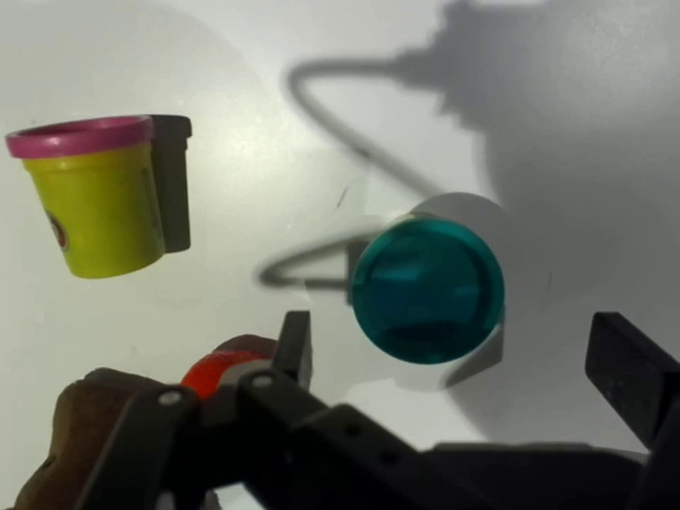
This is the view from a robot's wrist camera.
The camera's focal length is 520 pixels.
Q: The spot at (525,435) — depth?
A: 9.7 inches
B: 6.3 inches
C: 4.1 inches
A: A
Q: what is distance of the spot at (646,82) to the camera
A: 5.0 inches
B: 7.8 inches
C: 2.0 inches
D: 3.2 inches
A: B
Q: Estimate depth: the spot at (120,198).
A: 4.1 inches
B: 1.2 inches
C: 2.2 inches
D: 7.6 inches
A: D
